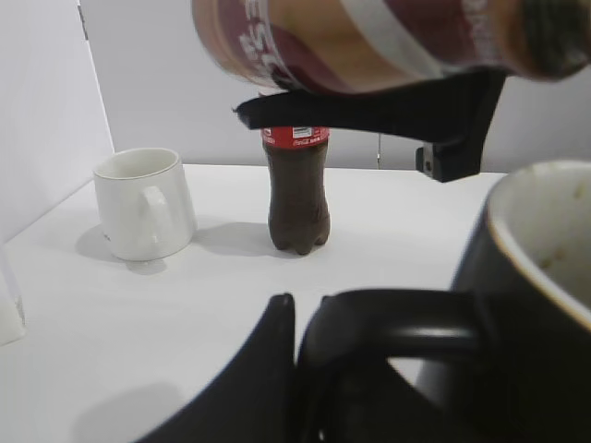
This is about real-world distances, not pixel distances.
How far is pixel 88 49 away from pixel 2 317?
41.0 centimetres

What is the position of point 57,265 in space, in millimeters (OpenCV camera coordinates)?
(-230, 57, 443)

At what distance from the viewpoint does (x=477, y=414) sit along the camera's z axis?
0.273 ft

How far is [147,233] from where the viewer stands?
1.402ft

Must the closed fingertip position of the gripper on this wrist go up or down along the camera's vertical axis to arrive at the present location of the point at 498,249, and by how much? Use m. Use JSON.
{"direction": "up", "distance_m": 0.024}

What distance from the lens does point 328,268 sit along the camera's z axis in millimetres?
422

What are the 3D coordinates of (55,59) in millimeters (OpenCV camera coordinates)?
(-291, -178, 557)

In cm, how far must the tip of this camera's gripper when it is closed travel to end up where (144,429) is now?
21.3

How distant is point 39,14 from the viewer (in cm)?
52.8

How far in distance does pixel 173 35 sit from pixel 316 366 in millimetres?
598

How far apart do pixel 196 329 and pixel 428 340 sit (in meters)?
0.31

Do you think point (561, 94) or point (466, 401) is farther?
point (561, 94)

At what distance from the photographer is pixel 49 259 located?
45.1 centimetres

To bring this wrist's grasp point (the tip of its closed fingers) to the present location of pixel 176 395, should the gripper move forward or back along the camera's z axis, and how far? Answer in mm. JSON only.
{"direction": "forward", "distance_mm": 181}

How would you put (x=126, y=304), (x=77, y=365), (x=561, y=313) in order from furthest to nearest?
(x=126, y=304) → (x=77, y=365) → (x=561, y=313)

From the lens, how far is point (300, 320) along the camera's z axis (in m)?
0.36

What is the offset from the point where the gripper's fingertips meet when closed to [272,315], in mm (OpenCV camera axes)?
(-7, -7, -18)

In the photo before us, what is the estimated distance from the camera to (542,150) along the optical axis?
612mm

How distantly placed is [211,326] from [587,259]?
0.29m

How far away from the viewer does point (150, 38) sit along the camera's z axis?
603mm

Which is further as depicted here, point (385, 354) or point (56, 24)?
point (56, 24)

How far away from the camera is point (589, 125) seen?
588 mm

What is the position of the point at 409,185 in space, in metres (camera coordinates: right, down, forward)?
(0.144, -0.027, 0.574)

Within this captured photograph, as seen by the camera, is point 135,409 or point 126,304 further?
point 126,304

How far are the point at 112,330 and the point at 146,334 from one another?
29mm

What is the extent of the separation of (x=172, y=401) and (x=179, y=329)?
6.8 cm

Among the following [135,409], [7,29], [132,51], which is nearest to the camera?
[135,409]
